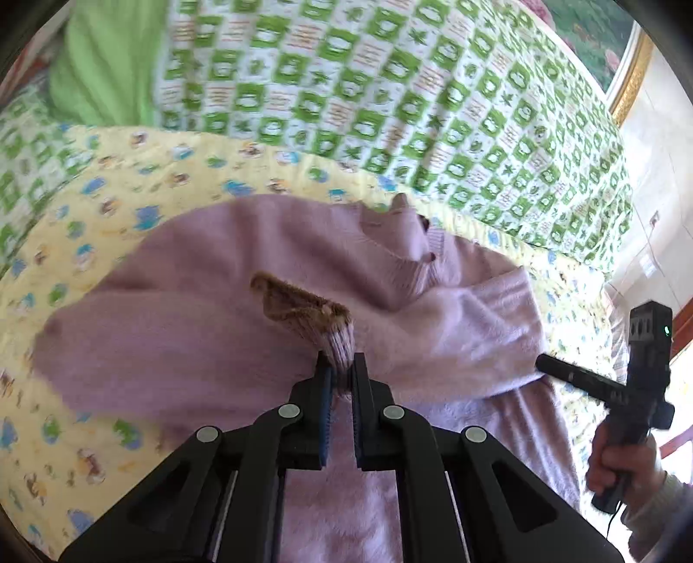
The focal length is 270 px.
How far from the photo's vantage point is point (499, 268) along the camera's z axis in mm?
340

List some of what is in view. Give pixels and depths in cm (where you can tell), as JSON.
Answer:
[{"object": "plain green pillow", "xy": [103, 74]}, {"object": "small mauve knit sweater", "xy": [242, 329], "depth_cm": 18.7}, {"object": "green-and-white checked quilt", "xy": [390, 95], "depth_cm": 27.8}, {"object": "yellow cartoon-print blanket", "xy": [87, 204]}]

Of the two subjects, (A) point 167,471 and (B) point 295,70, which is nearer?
(A) point 167,471

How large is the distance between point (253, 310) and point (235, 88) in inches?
11.58

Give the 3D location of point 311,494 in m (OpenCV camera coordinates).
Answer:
(-0.023, 0.152, 0.155)

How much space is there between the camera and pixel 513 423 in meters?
0.232

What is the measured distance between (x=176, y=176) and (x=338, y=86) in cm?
23.5

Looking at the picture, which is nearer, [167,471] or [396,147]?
[167,471]

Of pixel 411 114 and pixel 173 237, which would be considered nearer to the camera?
pixel 173 237

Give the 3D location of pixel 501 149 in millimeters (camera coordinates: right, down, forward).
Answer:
(258, -226, 329)

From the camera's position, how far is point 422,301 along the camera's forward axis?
24.8 cm

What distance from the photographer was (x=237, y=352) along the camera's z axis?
0.569 ft

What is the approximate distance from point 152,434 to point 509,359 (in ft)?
1.165

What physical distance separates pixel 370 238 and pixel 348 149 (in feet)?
0.520

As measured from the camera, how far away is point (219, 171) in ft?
0.926

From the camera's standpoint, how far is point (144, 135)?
0.864 feet

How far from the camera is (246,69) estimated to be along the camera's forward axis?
9.26 inches

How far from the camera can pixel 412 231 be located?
30.1cm
